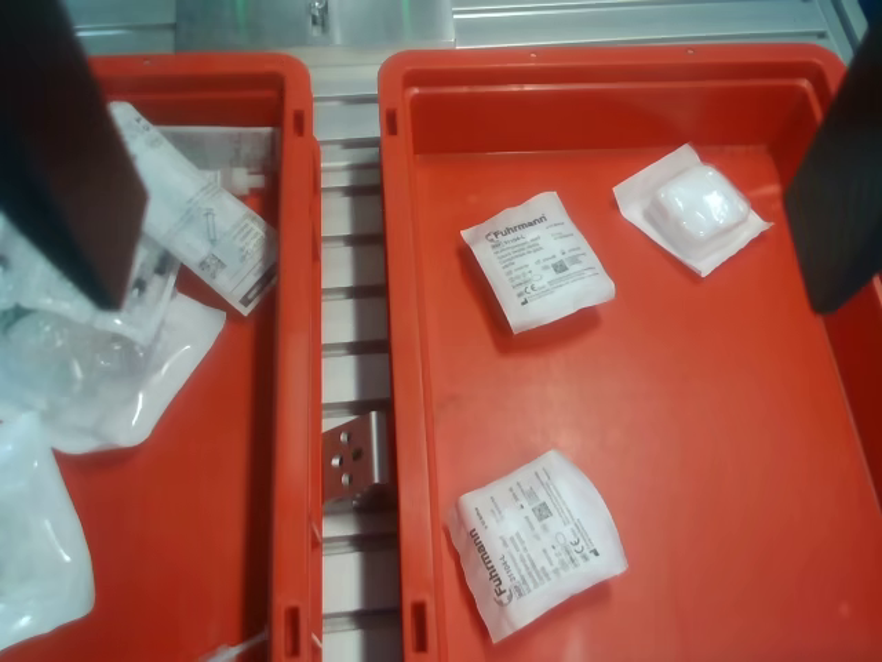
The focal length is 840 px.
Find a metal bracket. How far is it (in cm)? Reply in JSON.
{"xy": [356, 444], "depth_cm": 45.6}
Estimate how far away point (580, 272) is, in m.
0.511
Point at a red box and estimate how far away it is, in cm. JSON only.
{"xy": [691, 392], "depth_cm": 51.2}
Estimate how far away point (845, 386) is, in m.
0.517
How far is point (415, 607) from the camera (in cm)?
37.9
